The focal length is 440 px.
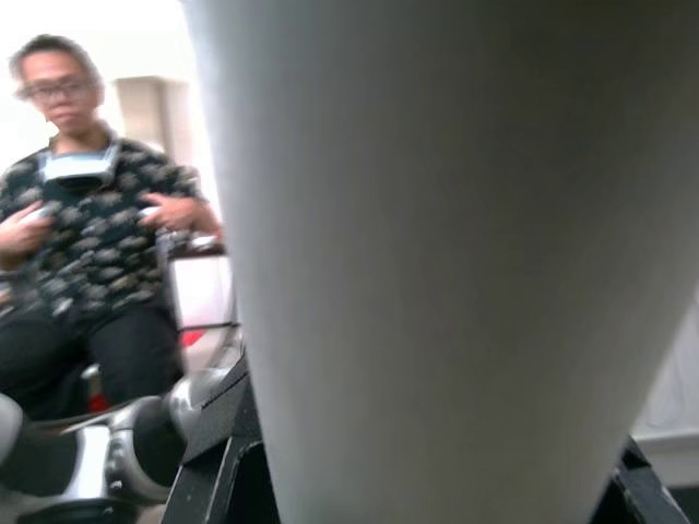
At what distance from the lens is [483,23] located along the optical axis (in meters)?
0.036

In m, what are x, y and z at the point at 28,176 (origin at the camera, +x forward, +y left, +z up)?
(1.119, 0.829, 0.216)

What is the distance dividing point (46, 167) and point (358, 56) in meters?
1.349

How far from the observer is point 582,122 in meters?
0.039

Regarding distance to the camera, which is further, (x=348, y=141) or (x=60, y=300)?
(x=60, y=300)

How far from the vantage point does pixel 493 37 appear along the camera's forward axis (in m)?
0.036

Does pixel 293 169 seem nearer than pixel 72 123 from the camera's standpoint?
Yes

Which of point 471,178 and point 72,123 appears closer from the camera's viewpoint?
point 471,178

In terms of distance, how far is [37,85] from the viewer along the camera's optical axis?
1035 mm

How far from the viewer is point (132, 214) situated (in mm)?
1205

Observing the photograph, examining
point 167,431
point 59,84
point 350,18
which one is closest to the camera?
point 350,18

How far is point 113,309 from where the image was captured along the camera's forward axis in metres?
1.124

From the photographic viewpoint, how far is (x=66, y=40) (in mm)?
1065

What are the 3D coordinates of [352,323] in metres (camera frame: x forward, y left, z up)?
(0.049, 0.000, -0.007)

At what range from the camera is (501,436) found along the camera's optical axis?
0.178 feet

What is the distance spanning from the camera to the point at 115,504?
11.76 inches

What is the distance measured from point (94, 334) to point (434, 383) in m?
1.244

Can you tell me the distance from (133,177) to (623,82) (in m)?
1.357

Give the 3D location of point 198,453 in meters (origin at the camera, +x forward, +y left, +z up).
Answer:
(0.069, 0.024, -0.030)

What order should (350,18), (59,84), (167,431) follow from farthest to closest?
(59,84)
(167,431)
(350,18)

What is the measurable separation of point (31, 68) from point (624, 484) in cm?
134.3

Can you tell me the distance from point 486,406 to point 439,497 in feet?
0.050

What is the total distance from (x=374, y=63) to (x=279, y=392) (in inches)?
1.66
